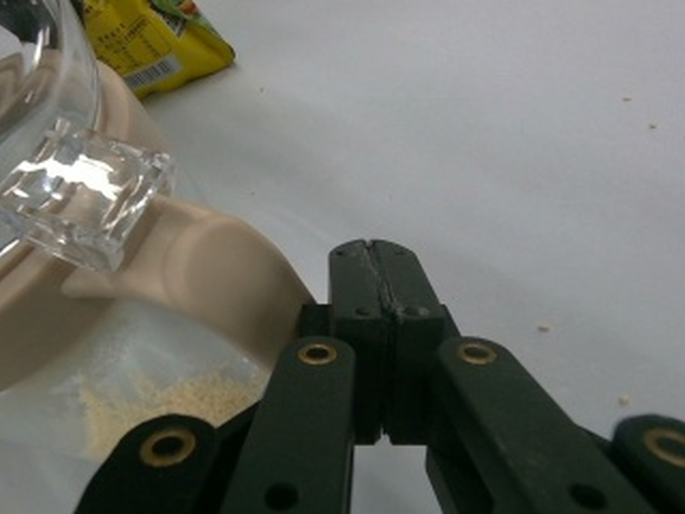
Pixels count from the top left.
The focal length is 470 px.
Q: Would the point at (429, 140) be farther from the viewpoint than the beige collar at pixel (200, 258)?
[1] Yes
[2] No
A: 1
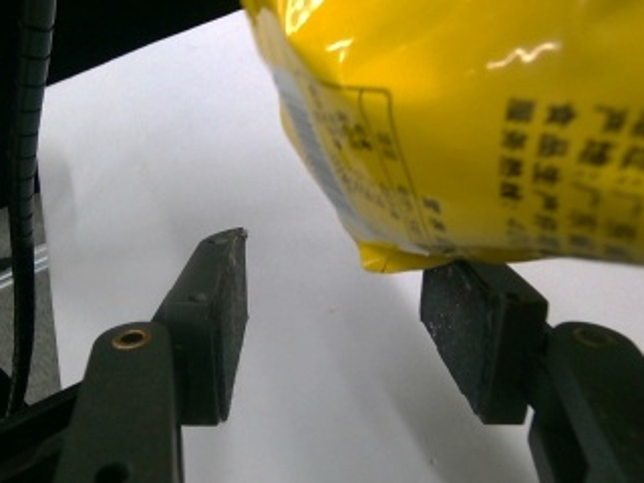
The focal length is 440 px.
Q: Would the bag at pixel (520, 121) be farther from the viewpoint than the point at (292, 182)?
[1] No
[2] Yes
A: 1
